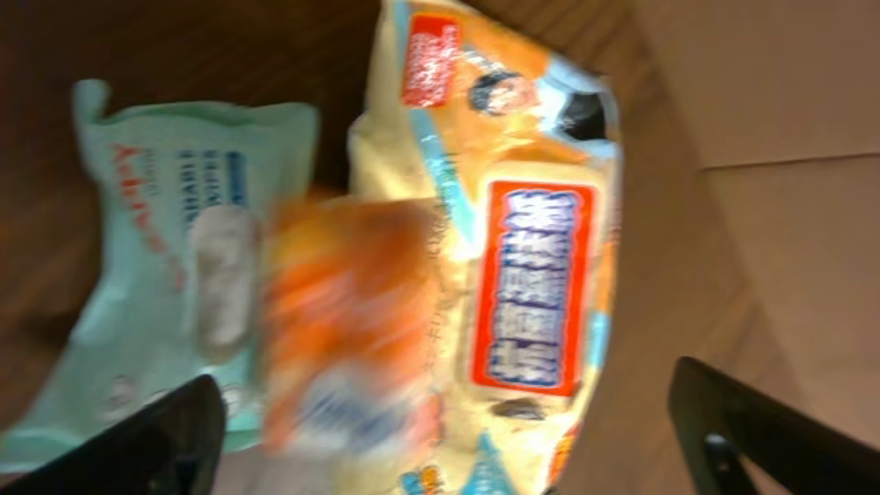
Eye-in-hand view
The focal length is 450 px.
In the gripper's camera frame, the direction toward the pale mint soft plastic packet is up.
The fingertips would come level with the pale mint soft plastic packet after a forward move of 5.6 cm.
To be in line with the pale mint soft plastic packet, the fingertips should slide 7.1 cm left.
